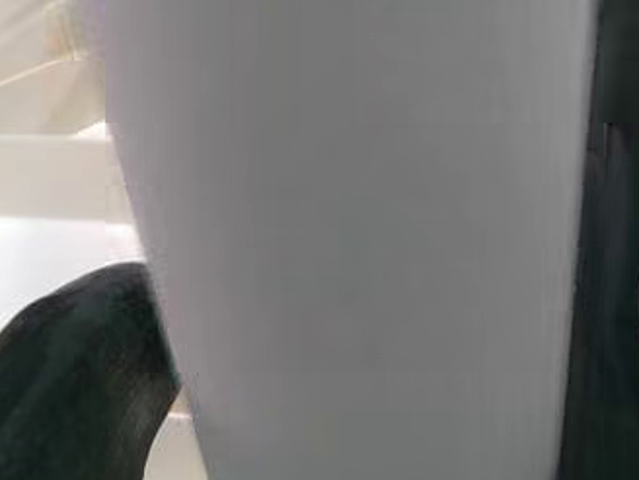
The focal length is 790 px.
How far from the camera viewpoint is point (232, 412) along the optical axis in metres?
0.066

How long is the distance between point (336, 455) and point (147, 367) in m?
0.024

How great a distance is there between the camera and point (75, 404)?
71 mm

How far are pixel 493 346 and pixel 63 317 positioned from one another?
0.041 m

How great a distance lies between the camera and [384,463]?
0.066 m

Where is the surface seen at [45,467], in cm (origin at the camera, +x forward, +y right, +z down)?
(6.6, -2.2, 1.8)

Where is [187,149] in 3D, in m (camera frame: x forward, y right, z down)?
(0.055, -0.009, -0.006)

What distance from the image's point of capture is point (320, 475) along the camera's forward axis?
0.067 meters

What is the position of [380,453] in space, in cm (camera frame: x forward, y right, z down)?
(6.5, 0.5, 1.7)

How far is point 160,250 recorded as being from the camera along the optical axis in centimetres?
6.3

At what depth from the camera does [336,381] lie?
0.202 ft

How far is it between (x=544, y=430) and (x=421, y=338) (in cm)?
2.0

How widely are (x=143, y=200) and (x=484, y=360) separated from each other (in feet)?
0.098

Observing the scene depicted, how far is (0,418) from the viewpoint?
0.066 meters

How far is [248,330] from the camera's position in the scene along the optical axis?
0.061m

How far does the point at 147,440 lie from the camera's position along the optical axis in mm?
78
